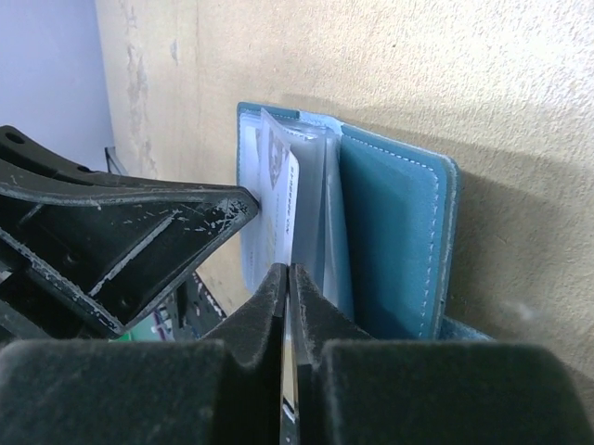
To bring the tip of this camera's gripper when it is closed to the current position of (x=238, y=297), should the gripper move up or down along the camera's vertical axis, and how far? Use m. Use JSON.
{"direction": "down", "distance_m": 0.034}

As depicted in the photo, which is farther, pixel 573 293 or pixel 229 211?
pixel 229 211

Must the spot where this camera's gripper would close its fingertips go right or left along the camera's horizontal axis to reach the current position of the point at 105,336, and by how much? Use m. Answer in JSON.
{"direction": "left", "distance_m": 0.080}

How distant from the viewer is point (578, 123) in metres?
0.084

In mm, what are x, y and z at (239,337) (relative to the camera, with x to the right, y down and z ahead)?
(-11, 23, 79)

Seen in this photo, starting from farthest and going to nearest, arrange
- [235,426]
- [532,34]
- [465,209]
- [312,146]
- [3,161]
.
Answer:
[3,161], [312,146], [465,209], [532,34], [235,426]

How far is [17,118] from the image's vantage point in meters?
0.570

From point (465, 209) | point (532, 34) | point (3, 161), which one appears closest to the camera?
point (532, 34)

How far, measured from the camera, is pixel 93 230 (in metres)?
0.165

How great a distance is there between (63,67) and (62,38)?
38mm

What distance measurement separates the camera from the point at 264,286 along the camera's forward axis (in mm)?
116

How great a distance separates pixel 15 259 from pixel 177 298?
24.4 cm

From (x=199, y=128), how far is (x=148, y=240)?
0.132m

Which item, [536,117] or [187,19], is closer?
[536,117]

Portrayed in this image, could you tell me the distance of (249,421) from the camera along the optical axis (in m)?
0.051

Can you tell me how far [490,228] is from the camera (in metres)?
0.106

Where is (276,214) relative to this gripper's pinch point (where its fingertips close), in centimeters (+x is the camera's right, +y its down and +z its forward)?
(-0.5, -2.1, 0.2)

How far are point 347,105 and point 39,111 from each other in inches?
23.62

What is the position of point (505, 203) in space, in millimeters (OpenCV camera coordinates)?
(52, -5, 101)

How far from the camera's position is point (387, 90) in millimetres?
127

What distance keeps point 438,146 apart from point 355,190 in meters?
0.031

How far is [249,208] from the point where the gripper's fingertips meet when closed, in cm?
4.0

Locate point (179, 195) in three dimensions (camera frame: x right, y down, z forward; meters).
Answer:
(-0.049, -0.011, 0.167)

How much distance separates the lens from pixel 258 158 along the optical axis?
0.180 meters

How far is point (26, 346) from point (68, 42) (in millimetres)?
665

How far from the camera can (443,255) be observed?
0.106m

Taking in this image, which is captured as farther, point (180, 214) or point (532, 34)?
point (180, 214)
